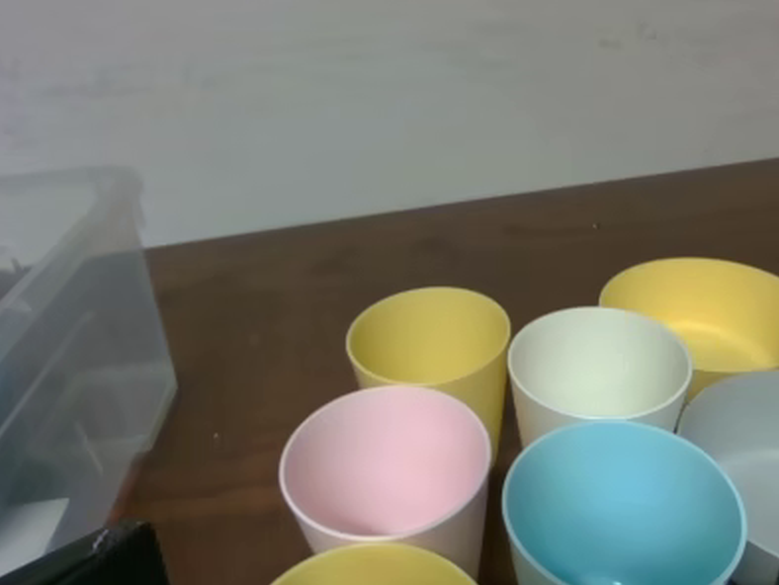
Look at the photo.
**From the camera's view, to sweep the blue cup @ x=621, y=506 away from the gripper, do you sweep to the right?
A) yes B) no**
A

**If this photo were rotated 90 degrees counterclockwise, would the pink cup @ x=390, y=453 be above or below the blue cup @ x=621, y=506?
A) above B) below**
B

